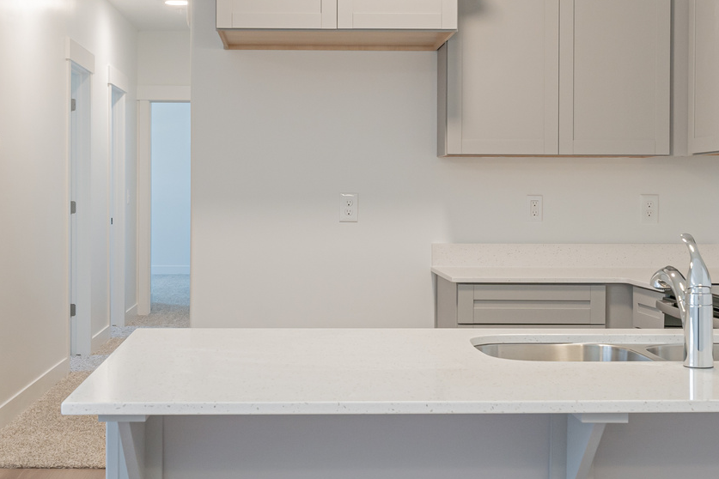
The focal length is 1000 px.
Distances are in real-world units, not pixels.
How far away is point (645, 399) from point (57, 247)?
16.6 feet

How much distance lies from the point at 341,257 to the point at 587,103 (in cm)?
120

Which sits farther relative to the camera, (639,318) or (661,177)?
(661,177)

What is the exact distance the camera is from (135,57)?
9.03 m

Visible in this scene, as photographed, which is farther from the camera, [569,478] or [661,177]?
[661,177]

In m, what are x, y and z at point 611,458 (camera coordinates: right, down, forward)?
(0.46, 0.40, 1.87)

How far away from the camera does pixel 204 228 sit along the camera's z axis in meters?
4.22

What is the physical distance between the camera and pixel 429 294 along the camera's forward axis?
170 inches

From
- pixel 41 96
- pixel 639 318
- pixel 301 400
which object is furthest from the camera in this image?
pixel 41 96

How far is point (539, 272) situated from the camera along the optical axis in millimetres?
4071

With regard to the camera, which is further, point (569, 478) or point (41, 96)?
point (41, 96)

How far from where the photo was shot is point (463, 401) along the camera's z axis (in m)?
1.57

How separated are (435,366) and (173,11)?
22.5 feet

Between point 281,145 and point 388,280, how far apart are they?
738 mm

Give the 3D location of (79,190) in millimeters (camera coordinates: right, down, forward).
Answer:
(-1977, -345, 7008)

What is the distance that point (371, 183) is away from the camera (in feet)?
14.1

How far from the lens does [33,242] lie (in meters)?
5.50

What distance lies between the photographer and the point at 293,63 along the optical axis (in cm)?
423

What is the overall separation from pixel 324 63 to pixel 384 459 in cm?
266

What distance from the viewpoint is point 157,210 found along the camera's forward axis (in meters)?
13.4

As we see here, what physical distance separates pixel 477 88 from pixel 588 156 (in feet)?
1.82

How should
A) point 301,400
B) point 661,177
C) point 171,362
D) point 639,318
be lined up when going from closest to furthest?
1. point 301,400
2. point 171,362
3. point 639,318
4. point 661,177

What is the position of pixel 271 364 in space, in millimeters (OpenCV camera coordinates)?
(-163, 228, 1845)
